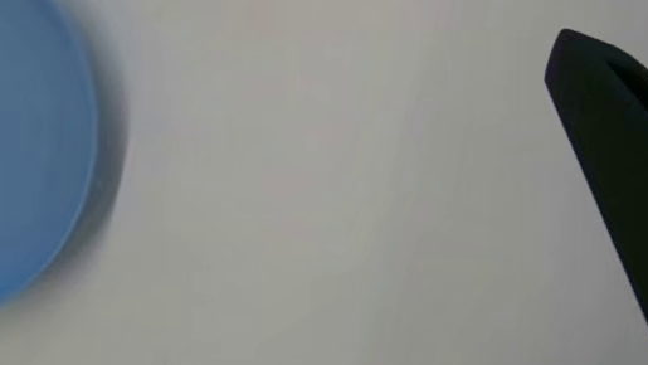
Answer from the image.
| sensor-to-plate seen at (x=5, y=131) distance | 43 centimeters |
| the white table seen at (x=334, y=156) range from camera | 40 centimeters |
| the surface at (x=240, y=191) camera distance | 41 centimeters |
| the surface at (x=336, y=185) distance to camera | 40 centimeters |
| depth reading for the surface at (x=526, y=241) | 39 centimeters |
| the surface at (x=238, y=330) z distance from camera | 41 centimeters |
